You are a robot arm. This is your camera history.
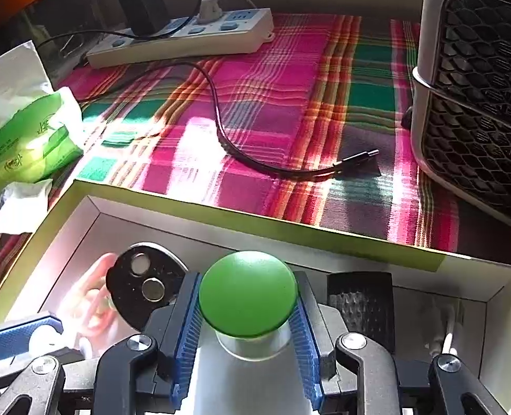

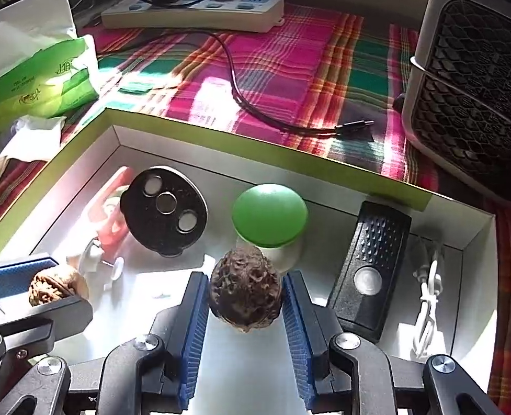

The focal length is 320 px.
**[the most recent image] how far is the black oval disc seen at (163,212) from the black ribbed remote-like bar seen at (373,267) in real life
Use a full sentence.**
The actual distance between the black ribbed remote-like bar seen at (373,267) and the black oval disc seen at (163,212) is close to 10.4 centimetres.

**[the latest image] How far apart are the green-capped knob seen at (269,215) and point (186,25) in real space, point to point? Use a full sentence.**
The 3D distance between the green-capped knob seen at (269,215) and point (186,25) comes to 31.7 centimetres.

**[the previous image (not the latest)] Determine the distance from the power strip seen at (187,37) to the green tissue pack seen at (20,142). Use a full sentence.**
Between the power strip seen at (187,37) and the green tissue pack seen at (20,142), the distance is 20.5 centimetres.

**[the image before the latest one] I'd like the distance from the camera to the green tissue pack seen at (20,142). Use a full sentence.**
Relative to the camera, the green tissue pack seen at (20,142) sits at a depth of 22.7 centimetres.

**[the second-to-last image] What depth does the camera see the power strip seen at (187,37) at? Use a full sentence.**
The z-distance from the camera to the power strip seen at (187,37) is 31.1 centimetres.

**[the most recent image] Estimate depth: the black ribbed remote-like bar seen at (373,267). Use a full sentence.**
In camera coordinates, the black ribbed remote-like bar seen at (373,267) has a depth of 13.2 centimetres.

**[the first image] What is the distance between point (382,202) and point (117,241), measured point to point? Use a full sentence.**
The real-world distance between point (382,202) and point (117,241) is approximately 15.7 centimetres.

